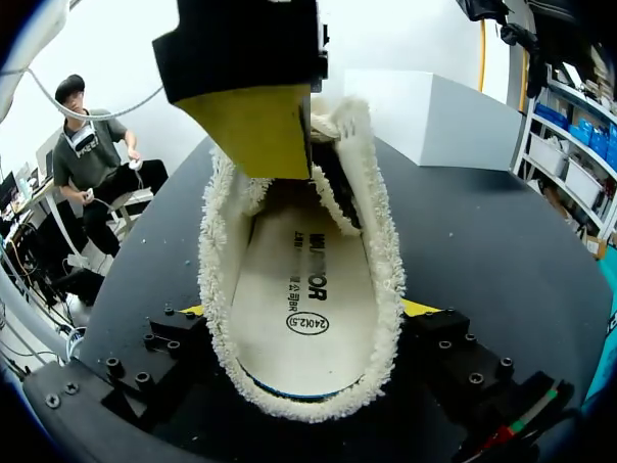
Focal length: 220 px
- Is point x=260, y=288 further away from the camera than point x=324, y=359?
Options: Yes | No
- Yes
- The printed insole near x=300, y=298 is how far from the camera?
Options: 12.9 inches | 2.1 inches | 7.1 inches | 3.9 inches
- 3.9 inches
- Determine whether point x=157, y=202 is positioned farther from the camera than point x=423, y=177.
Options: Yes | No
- No
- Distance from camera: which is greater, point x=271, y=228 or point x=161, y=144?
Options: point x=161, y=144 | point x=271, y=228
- point x=161, y=144
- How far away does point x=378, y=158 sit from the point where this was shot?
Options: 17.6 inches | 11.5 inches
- 11.5 inches
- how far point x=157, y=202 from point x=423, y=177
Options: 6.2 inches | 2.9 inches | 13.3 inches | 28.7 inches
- 13.3 inches
